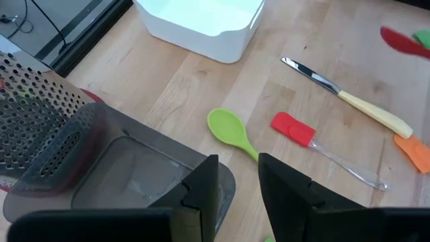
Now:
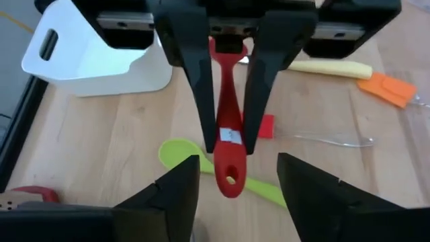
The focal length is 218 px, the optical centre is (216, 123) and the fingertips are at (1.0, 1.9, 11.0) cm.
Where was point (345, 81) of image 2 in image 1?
[384, 131]
